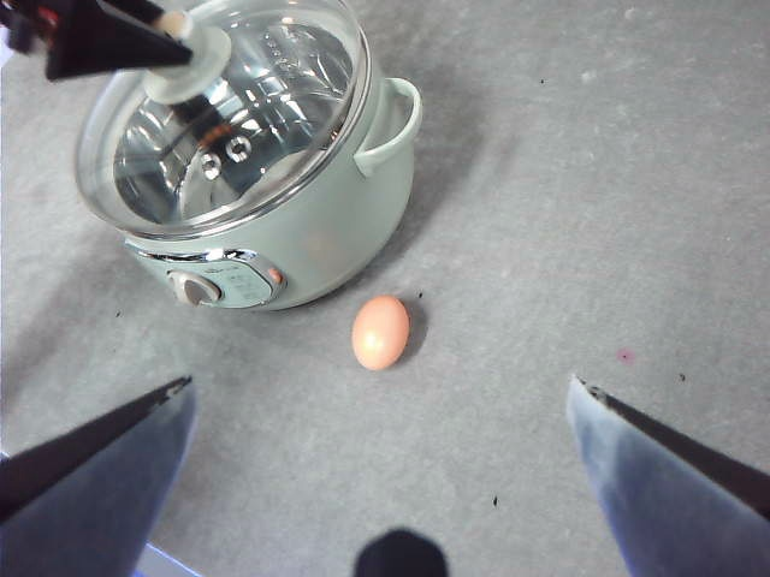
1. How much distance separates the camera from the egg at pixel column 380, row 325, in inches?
Close to 15.7 in.
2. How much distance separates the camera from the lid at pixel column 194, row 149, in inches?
Close to 18.5 in.
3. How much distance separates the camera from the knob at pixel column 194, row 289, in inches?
Close to 15.5 in.
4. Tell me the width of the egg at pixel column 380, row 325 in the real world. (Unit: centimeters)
4.2 cm or so.
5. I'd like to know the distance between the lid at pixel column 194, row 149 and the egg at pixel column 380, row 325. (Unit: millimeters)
My estimate is 231 mm.
